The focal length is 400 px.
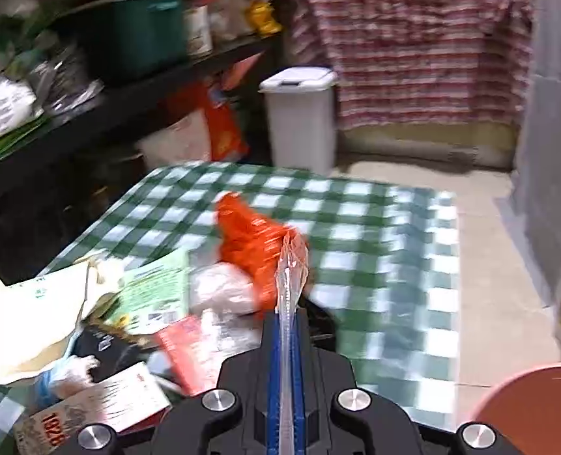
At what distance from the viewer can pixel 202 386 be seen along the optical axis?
26.7 cm

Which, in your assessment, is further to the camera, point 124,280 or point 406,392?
point 124,280

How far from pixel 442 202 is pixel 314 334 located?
1.024 ft

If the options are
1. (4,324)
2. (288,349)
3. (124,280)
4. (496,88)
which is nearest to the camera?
(288,349)

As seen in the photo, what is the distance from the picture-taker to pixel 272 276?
1.098 ft

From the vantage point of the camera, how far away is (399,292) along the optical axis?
1.251 ft

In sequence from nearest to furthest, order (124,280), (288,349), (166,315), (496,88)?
(288,349), (166,315), (124,280), (496,88)

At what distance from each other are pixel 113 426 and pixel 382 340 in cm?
22.9

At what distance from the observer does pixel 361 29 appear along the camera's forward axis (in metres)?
1.131

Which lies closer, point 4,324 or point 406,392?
point 4,324

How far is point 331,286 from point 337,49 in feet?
3.298

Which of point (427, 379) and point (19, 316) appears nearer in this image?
point (19, 316)

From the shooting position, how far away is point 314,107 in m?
1.110

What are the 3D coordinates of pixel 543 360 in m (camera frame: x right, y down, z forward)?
(0.506, 0.258, 0.618)

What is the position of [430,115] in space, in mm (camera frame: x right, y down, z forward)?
(484, -362, 1196)

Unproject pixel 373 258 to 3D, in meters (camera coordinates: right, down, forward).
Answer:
(0.102, 0.034, 0.432)

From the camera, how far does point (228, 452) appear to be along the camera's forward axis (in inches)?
2.72

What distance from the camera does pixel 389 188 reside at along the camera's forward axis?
56.8cm

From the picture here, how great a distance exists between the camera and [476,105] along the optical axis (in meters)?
1.140

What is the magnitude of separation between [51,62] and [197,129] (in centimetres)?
44.8

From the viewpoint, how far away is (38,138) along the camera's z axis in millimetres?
425

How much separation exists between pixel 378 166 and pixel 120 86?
3.134ft
